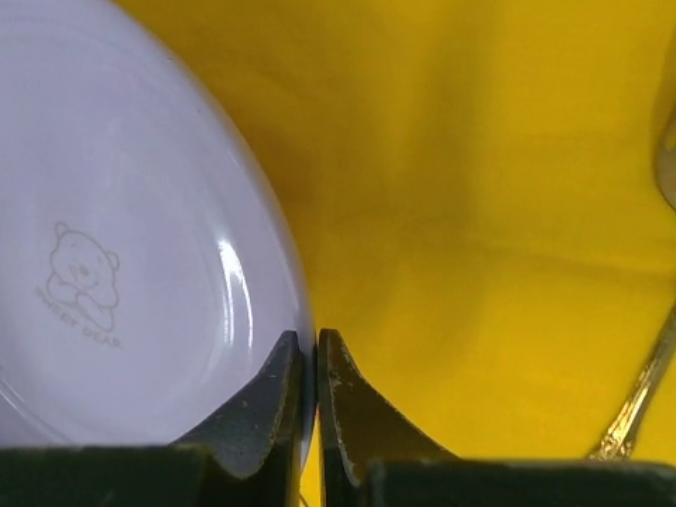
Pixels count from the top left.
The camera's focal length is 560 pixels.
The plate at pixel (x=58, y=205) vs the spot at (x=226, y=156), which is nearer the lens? the spot at (x=226, y=156)
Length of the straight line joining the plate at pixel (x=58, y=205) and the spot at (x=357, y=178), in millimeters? about 98 millimeters
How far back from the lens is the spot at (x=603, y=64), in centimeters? about 13 centimeters
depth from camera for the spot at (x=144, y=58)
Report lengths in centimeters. about 14 centimeters
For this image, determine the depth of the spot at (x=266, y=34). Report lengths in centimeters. about 16 centimeters
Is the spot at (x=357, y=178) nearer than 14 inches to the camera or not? yes
